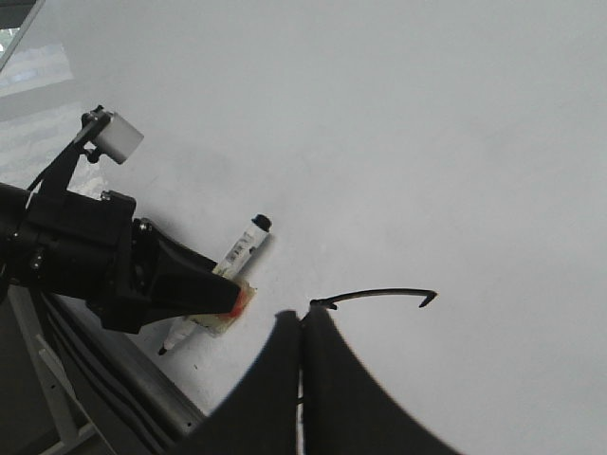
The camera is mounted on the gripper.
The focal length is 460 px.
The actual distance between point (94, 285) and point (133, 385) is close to 13.5 centimeters.
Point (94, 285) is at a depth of 27.6 centimeters.
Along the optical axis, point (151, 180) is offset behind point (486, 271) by 17.9 centimeters.
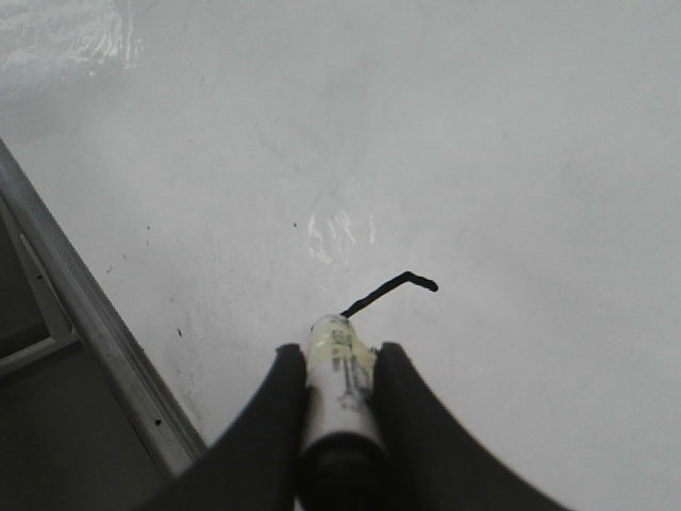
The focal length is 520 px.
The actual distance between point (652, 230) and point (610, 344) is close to 3.7 centimeters.
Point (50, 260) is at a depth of 28.6 centimeters.
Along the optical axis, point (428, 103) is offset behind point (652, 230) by 4.5 centimeters.
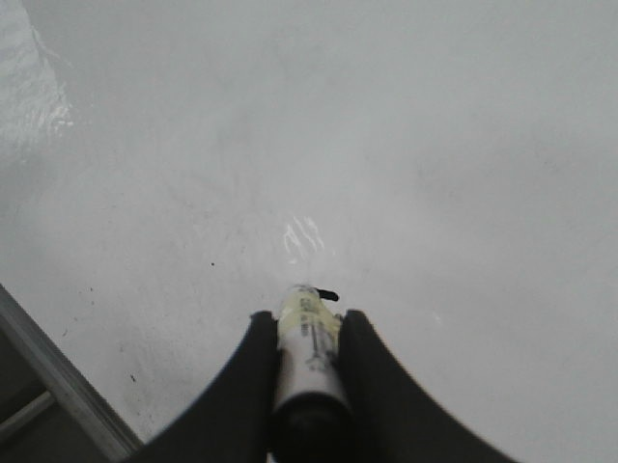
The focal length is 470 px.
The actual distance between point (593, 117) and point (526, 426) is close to 10.6 centimeters.
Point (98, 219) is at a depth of 27.4 centimeters.
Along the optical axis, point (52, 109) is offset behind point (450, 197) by 13.3 centimeters.
